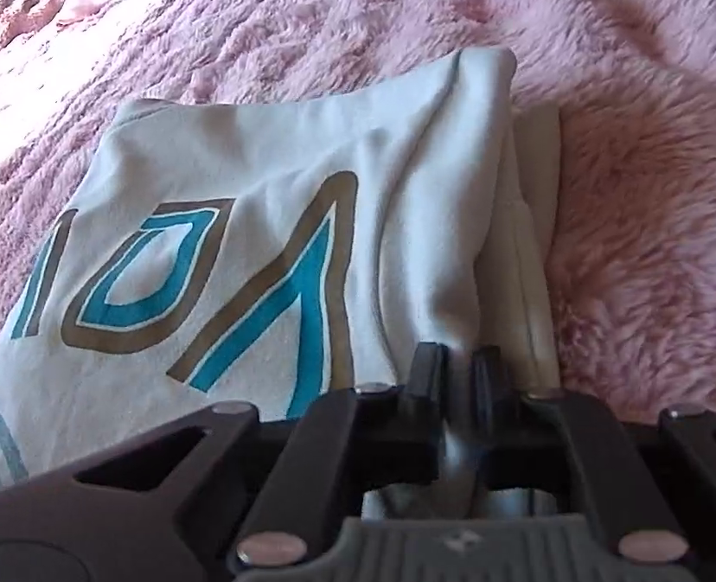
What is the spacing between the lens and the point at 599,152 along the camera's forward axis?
20.0cm

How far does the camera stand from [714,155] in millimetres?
173

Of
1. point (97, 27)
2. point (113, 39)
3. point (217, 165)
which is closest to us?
point (217, 165)

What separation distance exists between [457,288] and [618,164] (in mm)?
91

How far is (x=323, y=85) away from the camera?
0.329m

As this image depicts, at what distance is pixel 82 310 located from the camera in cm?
24.1

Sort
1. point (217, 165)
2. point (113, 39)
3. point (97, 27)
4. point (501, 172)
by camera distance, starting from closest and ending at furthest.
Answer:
point (501, 172) < point (217, 165) < point (113, 39) < point (97, 27)

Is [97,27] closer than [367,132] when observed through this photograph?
No

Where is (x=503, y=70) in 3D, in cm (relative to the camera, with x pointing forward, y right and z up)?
(17.6, 4.1, 6.3)

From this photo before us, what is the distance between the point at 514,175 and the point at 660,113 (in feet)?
0.243

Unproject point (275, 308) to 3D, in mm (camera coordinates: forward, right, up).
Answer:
(205, -26, -6)

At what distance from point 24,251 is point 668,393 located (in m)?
0.402

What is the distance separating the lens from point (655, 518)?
6.1 centimetres

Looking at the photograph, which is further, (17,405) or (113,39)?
(113,39)

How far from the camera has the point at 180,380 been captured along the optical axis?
204 millimetres

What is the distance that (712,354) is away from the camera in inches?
5.28

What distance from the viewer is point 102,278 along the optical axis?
251 millimetres

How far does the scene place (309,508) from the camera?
6.9cm

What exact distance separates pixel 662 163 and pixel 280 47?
11.88 inches

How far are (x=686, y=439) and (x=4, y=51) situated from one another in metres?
1.513

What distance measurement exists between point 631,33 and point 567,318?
153 mm

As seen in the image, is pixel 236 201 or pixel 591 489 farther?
pixel 236 201

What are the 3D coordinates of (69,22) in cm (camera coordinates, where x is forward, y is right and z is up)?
(113.5, -60.2, 50.9)
